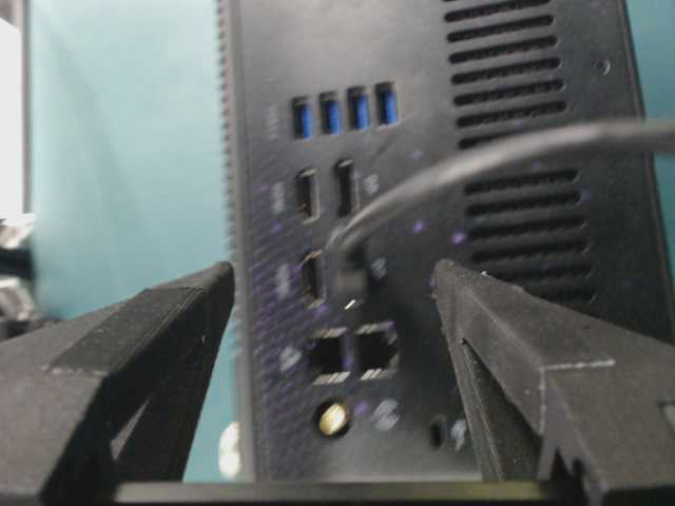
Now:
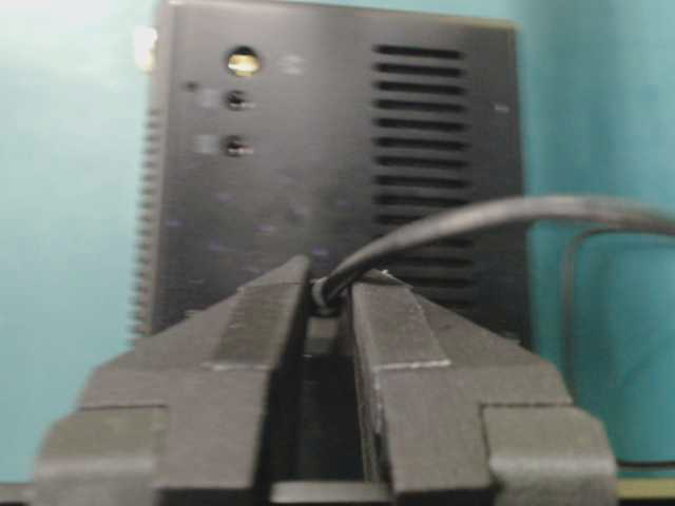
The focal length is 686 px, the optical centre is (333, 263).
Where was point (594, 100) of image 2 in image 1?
out of view
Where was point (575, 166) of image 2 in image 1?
out of view
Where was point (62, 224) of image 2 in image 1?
[216, 142]
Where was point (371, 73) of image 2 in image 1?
out of view
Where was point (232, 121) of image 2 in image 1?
out of view
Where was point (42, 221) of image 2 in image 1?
[200, 144]
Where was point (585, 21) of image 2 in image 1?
out of view
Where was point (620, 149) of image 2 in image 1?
out of view
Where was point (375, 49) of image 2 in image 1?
out of view
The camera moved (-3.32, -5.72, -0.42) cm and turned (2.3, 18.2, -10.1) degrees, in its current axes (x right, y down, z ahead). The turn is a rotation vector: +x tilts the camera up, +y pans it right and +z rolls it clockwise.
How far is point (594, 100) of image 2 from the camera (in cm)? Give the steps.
Same point in image 1: out of view, so can't triangulate
Depth by eye ≈ 43.0 cm
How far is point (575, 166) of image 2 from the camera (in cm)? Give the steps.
Same point in image 1: out of view, so can't triangulate
Depth by eye ≈ 42.1 cm
